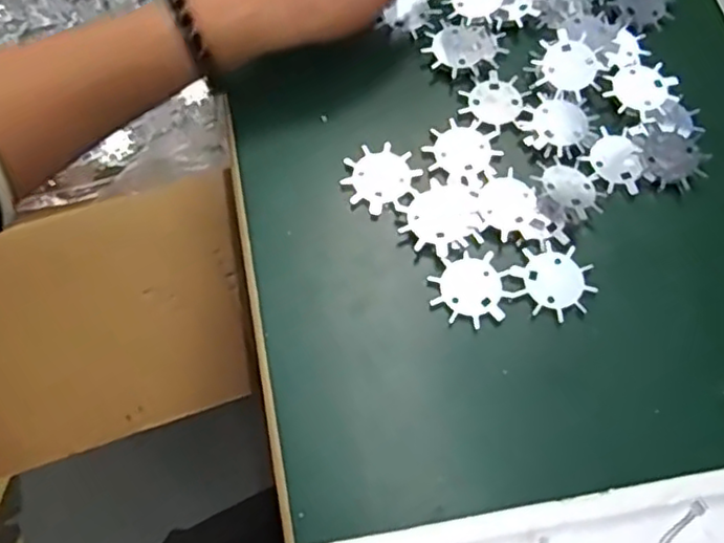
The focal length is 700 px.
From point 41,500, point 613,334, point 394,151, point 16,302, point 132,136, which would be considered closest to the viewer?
point 613,334

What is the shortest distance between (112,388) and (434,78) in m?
0.40

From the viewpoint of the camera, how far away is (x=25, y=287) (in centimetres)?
60.4

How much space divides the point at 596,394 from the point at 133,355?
0.43 meters

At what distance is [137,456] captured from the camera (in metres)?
1.02

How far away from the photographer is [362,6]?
0.35 meters

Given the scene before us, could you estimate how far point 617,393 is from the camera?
0.32 meters

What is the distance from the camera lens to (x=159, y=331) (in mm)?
617

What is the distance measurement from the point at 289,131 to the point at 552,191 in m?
0.14

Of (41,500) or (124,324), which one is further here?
(41,500)

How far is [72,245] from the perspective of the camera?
1.990ft

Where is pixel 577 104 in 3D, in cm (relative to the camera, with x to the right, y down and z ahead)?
(11.7, -9.0, 37.7)

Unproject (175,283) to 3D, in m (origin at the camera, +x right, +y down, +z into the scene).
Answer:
(-0.163, 0.011, 0.614)

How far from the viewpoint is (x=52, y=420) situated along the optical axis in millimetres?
608

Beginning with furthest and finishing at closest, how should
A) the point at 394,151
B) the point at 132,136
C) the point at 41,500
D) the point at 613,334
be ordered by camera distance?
the point at 41,500, the point at 132,136, the point at 394,151, the point at 613,334

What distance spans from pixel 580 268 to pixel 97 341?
436mm

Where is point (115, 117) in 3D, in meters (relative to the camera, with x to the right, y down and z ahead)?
(-0.127, -0.079, 0.363)

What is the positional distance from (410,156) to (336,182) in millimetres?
41

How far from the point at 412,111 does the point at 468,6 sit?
7.7cm

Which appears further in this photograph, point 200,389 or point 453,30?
point 200,389

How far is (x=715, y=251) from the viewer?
353mm

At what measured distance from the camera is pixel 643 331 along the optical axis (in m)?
0.34

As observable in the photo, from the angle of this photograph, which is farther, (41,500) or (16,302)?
(41,500)
